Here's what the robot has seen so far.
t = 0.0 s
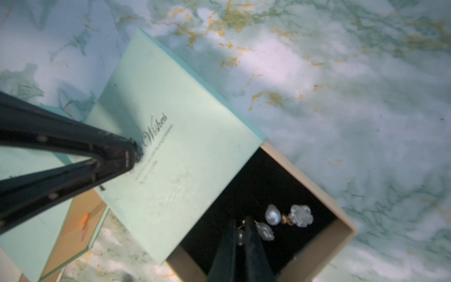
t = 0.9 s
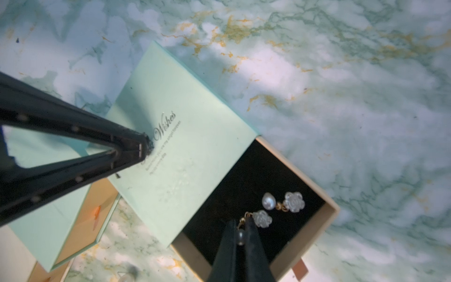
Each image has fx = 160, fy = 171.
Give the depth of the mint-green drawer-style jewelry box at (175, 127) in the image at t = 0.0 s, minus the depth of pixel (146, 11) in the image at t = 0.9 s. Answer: -2.3 in
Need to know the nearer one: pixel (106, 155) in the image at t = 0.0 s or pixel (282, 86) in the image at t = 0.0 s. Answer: pixel (106, 155) in the image at t = 0.0 s
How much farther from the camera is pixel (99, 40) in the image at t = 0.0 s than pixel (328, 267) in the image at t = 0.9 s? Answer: 0.9 in
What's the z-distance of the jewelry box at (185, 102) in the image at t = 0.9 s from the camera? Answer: 3.8 in
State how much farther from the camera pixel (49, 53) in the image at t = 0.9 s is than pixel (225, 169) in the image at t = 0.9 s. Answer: 3.1 in
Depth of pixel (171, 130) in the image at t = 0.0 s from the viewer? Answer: 3.4 in
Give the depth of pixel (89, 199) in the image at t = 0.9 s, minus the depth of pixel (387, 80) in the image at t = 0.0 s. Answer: 1.1 in
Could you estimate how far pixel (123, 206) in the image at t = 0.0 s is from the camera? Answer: 3.7 in
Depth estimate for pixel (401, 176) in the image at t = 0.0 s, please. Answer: 3.7 in
